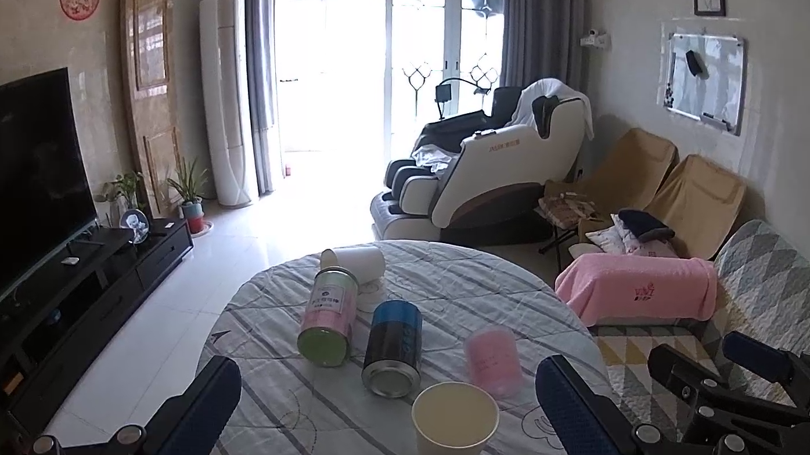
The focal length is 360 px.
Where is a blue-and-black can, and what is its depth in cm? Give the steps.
Location: (394, 349)
Edge pixels: (366, 349), (421, 350)
Apparent size = √((421 − 366)² + (350 − 349)²) = 55 px
Real size ≈ 6.2 cm
Depth = focal length × real size / apparent size = 360 × 6.2 / 55 = 40.6 cm
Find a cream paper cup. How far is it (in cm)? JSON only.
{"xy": [455, 432], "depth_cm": 25.5}
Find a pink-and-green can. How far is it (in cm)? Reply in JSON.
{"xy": [327, 317], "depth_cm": 41.6}
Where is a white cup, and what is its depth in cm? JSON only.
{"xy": [353, 265], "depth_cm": 54.3}
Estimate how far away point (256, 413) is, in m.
0.36
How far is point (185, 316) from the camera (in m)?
1.55
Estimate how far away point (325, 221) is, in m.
2.49
